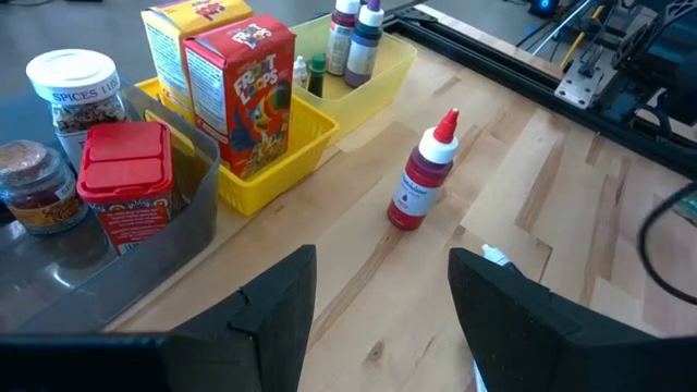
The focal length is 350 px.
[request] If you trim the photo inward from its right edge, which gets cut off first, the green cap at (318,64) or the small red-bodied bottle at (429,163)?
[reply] the small red-bodied bottle
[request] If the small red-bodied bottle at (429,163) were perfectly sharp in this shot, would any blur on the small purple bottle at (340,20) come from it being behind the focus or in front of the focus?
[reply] behind the focus
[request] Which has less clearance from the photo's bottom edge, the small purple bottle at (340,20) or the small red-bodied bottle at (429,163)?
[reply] the small red-bodied bottle
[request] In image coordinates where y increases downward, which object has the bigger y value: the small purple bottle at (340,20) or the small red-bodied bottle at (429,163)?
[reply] the small red-bodied bottle
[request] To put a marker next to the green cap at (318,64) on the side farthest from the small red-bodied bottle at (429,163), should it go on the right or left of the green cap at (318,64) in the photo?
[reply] left
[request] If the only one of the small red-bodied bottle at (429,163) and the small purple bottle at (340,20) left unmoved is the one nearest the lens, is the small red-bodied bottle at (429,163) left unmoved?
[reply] yes
